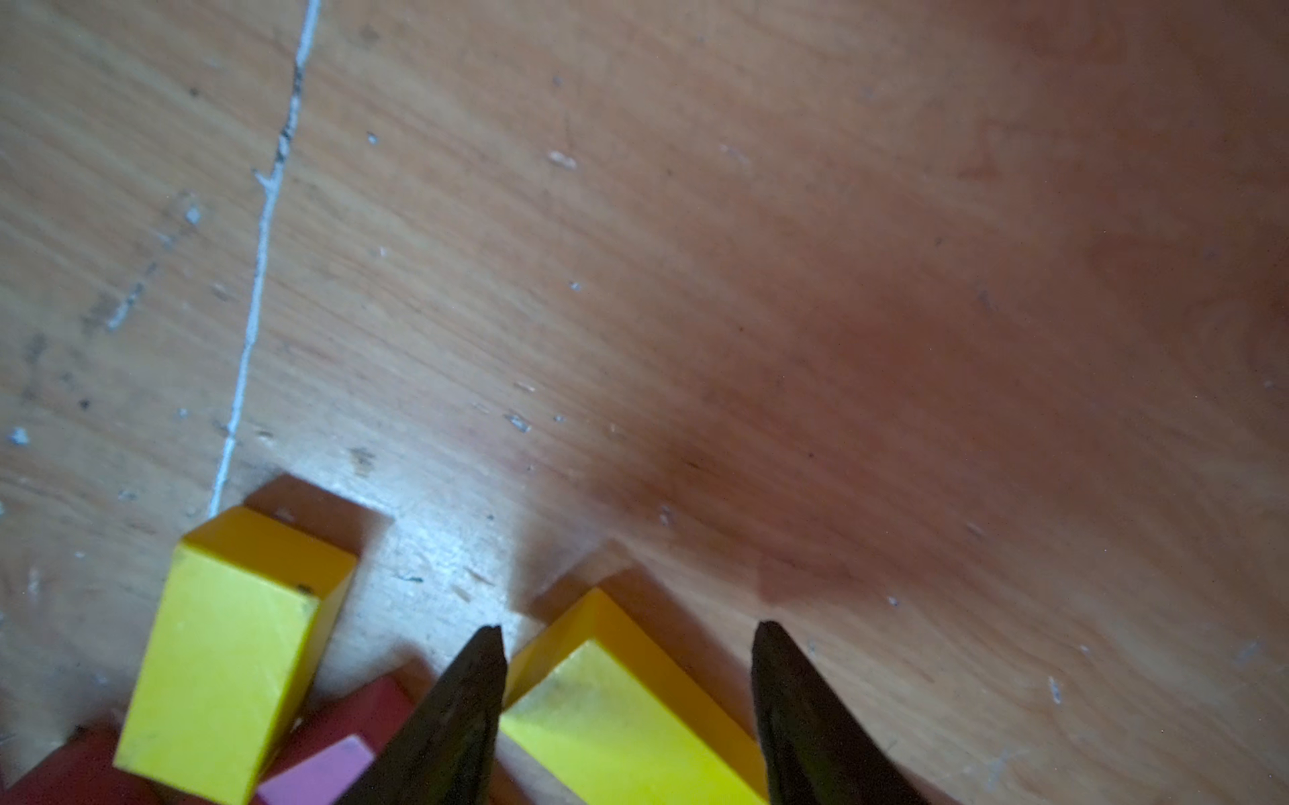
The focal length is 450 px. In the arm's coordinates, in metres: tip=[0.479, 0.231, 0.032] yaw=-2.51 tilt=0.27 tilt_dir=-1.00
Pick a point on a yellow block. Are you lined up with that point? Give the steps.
Yellow block: at (257, 582)
Where the gripper would land: (635, 648)
Gap right in the image ≈ -0.075 m
Gap up in the image ≈ 0.018 m
Image right, in the arm's axes = (cos(yaw), sin(yaw)) = (cos(-2.51), sin(-2.51)) = (-0.807, -0.590)
Image up, in the arm's axes = (-sin(yaw), cos(yaw)) = (0.590, -0.807)
Move = gap right · image right + gap up · image up = -0.075 · (-0.807, -0.590) + 0.018 · (0.590, -0.807) = (0.071, 0.030) m
Target = tip + move = (0.479, 0.231) + (0.071, 0.030) = (0.550, 0.261) m
Distance to move = √(0.071² + 0.030²) = 0.077 m
Lined up (within 0.02 m)? 0.077 ≥ 0.02, so no
